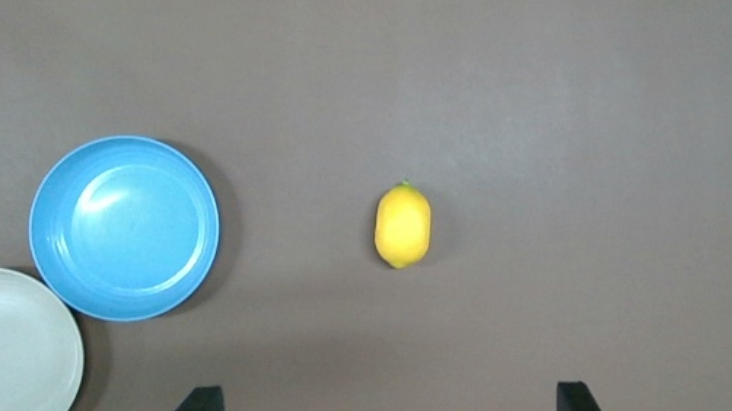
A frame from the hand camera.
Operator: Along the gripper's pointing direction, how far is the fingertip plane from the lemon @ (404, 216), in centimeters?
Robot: Still 41.3cm.
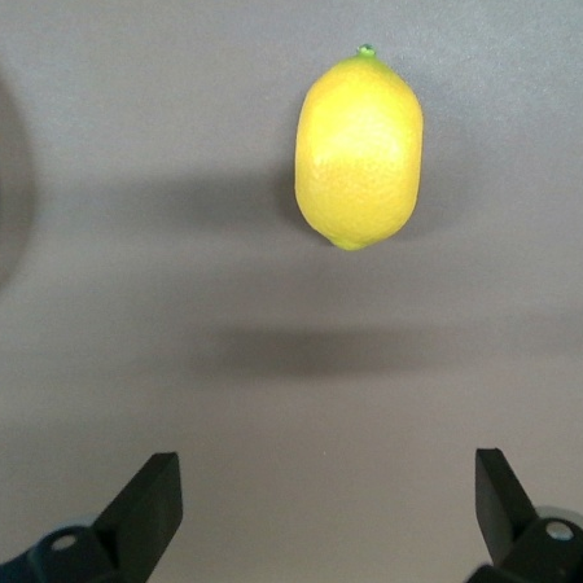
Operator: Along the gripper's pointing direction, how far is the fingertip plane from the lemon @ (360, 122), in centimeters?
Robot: Still 5.4cm.
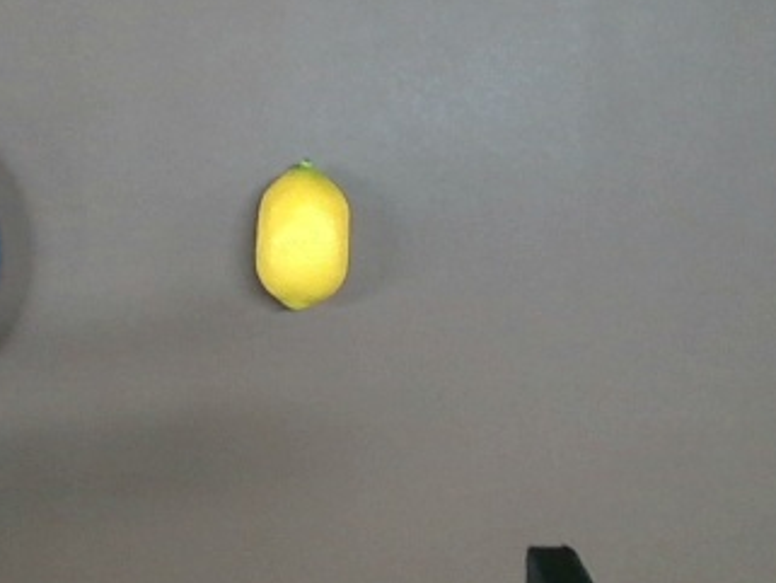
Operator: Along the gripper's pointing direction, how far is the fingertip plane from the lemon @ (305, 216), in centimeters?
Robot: Still 40.1cm.
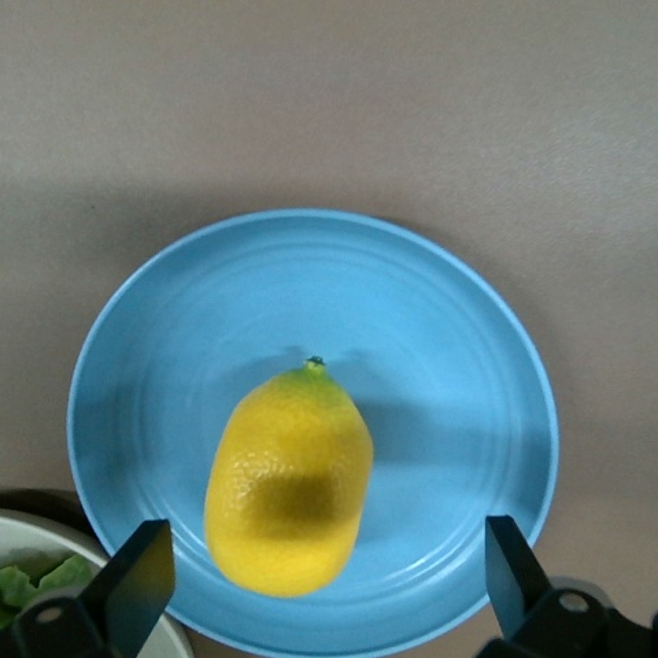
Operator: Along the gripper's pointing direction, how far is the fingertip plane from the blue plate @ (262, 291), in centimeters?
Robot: Still 6.2cm.
